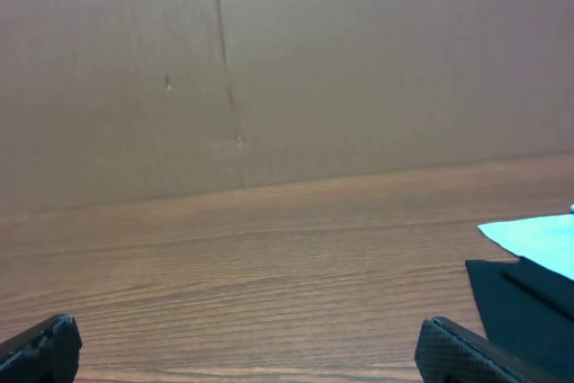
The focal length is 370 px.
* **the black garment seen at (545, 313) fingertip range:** 325 mm
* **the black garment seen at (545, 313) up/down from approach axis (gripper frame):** 137 mm down
